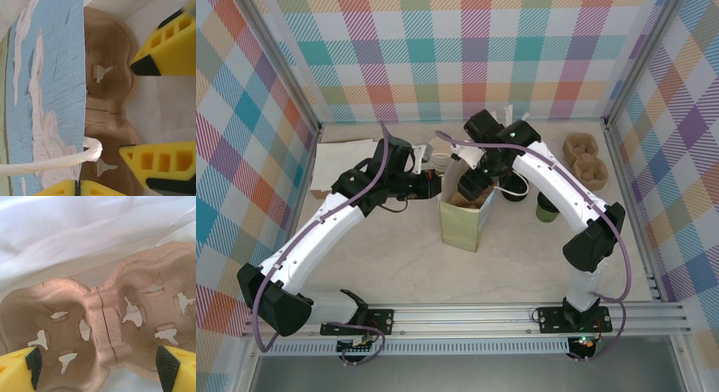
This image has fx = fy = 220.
**How far back from the lens is the carrier at pixel (110,99)?**
roughly 0.222 m

**At what distance from the camera does the spot at (101,126) appear?**
roughly 0.208 m

**Tell me how far it is between the carrier at pixel (110,99) and the spot at (57,18).**
roughly 0.118 m

**I need the actual distance from the spot at (97,85) to the bag at pixel (49,82), not the on-screen one.**
roughly 0.134 m

**what is distance of the bag at pixel (49,82) to the camera**
roughly 0.120 m

**Judging from the image, how far is the spot at (177,150) from the spot at (36,47)?**
roughly 0.103 m

**Which is farther away in this picture, the spot at (97,85) or the spot at (38,90)?**
the spot at (97,85)

